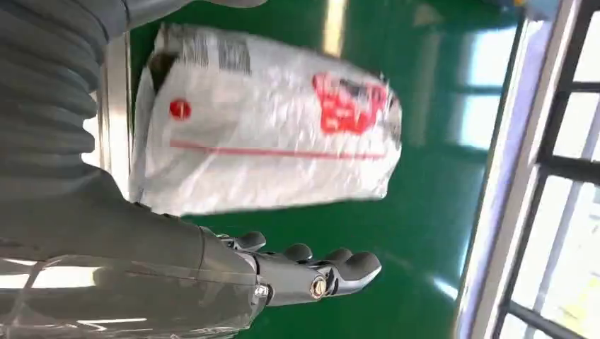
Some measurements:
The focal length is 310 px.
Question: What's the range from the camera to point column 345, row 24?
Answer: 16.2 in

Question: Guess how far point column 288, row 221 is from the lens.
Answer: 16.8 in

Question: How far would I have to move to get from point column 345, row 24 to point column 288, row 221 in a straight line?
Answer: 11.0 in

Question: How far does point column 366, row 20 lie from the point of view of this shot?
Answer: 17.0 in

